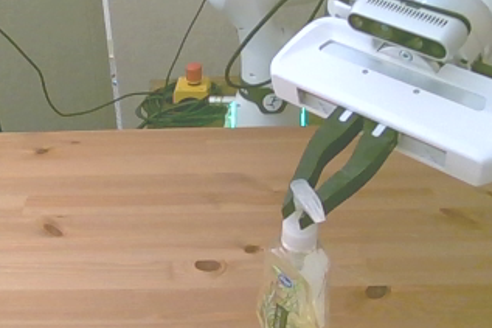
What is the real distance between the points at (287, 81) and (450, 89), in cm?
12.6
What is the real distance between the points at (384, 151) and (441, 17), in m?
0.11
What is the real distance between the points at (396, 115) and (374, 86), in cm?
3.4
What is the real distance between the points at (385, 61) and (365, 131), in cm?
6.9
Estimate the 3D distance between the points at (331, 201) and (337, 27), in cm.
15.8
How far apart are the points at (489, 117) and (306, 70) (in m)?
0.14
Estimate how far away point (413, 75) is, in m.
0.48
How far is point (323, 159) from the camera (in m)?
0.46
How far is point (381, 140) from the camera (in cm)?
45.8
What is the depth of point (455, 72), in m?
0.47
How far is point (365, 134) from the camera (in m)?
0.47
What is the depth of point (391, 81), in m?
0.48
